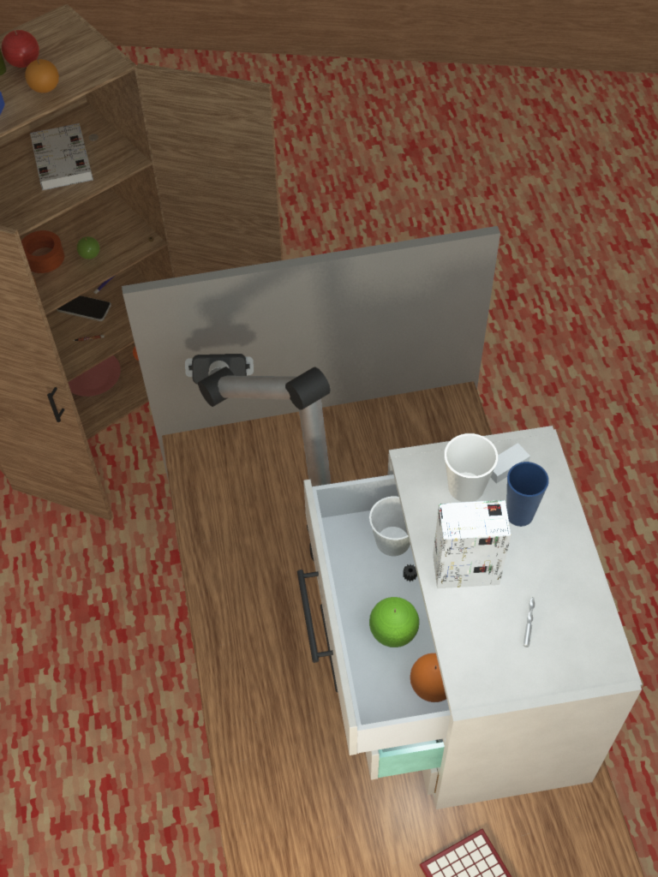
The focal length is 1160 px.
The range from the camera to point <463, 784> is 2.01 metres.
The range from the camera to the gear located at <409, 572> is 2.02 metres.
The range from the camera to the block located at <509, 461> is 1.97 metres.
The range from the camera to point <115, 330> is 3.37 metres.
